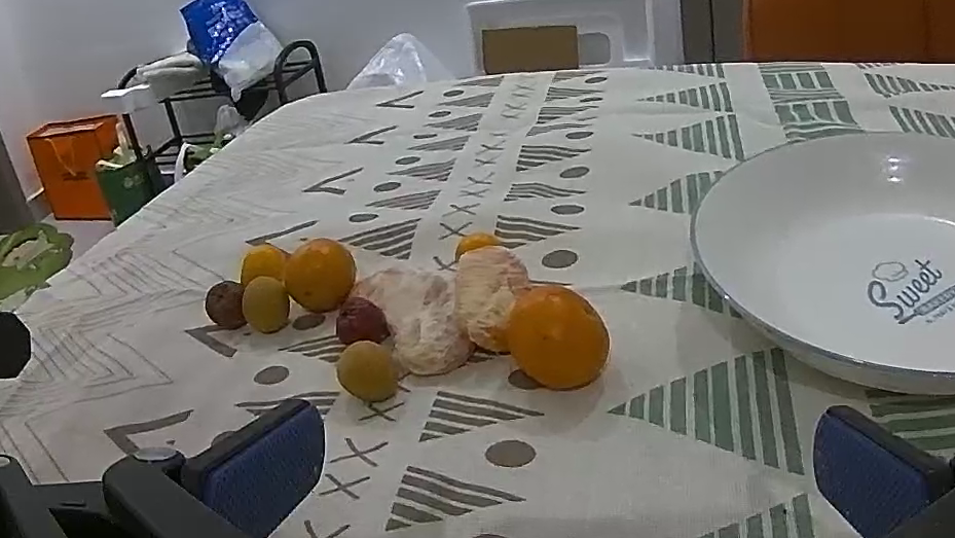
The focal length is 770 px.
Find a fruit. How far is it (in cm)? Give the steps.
Pixel: (556, 336)
Edge pixels: (518, 299), (597, 377)
Apparent size = sqrt((597 - 518)^2 + (377 - 299)^2) = 111 px
Actual size: about 4.5 cm
Depth = focal length * actual size / apparent size = 770 * 4.5 / 111 = 31.2 cm
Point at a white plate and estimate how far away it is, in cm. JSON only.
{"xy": [905, 262], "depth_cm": 34.9}
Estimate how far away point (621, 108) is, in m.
0.569
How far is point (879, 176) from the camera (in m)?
0.388
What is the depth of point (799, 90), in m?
0.574
